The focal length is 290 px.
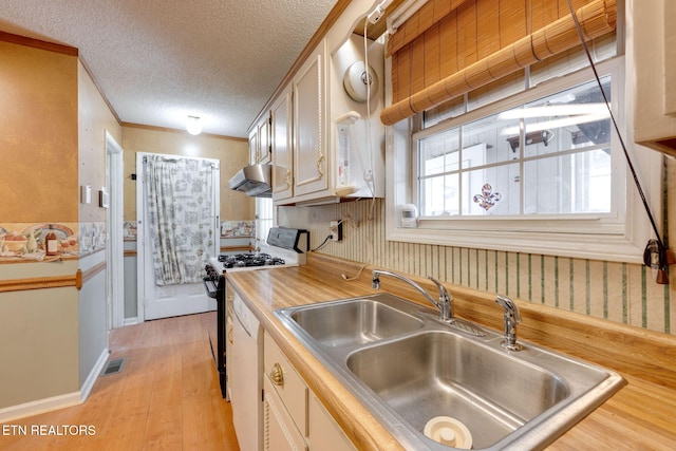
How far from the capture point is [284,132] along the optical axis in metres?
1.97

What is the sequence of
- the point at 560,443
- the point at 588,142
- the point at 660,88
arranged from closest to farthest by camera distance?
the point at 660,88, the point at 560,443, the point at 588,142

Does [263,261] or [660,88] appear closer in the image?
[660,88]

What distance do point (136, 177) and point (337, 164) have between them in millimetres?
3028

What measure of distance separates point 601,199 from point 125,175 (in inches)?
157

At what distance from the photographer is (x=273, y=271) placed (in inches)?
77.2

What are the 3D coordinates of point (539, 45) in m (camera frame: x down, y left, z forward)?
(-0.47, -0.53, 0.75)

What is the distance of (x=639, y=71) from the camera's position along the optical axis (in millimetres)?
323

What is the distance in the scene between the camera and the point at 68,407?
6.09ft

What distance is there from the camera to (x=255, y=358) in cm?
111

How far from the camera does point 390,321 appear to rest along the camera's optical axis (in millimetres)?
1152

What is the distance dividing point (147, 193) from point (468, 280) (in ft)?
11.7

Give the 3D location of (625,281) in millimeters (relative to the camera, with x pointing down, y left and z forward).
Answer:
(135, -693, 694)

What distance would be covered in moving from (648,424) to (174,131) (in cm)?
420

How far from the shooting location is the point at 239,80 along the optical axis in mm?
2291

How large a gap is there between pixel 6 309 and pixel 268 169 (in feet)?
5.99

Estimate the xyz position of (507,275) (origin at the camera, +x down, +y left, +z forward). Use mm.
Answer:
(160, -547, 931)

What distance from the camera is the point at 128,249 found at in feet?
10.8

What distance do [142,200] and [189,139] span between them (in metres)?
0.92

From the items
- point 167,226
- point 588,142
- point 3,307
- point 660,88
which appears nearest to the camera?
point 660,88

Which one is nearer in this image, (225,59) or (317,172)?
(317,172)

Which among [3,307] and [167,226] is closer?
[3,307]

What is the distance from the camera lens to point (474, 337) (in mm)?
845
